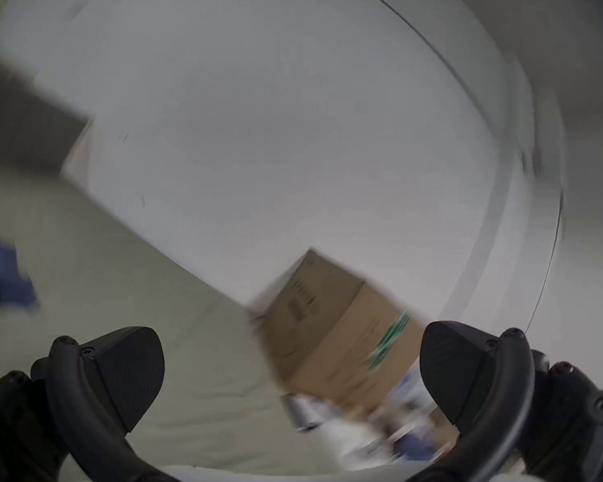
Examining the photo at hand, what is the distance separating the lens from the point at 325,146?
50.73 inches

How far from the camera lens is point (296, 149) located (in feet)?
4.057

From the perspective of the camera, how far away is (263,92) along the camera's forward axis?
111.2 cm

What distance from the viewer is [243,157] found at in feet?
3.768

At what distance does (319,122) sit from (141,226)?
117.3cm

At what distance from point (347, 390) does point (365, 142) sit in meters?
1.389

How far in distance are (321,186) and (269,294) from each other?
0.692m

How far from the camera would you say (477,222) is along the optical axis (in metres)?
1.952

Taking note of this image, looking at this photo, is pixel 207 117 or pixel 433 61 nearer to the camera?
pixel 207 117

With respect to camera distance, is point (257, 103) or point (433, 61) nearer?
point (257, 103)

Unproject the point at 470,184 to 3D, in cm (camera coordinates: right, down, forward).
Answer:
(166.4, -50.7, 182.6)

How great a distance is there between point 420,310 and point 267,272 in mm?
1432

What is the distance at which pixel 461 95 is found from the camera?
164.5cm

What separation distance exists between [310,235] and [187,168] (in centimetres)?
78.5

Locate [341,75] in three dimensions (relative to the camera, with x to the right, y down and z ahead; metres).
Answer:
(0.278, -1.078, 1.239)

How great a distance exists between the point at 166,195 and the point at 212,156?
0.318m

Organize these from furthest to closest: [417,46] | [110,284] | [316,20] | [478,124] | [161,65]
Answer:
[478,124] > [417,46] > [316,20] > [161,65] > [110,284]

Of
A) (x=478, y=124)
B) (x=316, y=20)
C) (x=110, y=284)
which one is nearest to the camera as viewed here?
(x=110, y=284)

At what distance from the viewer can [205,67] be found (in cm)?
97.1

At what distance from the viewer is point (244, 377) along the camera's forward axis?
2.177 ft

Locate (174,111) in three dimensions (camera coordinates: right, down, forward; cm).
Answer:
(-67.5, -68.0, 97.4)

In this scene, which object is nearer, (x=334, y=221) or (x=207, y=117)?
(x=207, y=117)

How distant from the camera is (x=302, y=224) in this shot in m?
1.327
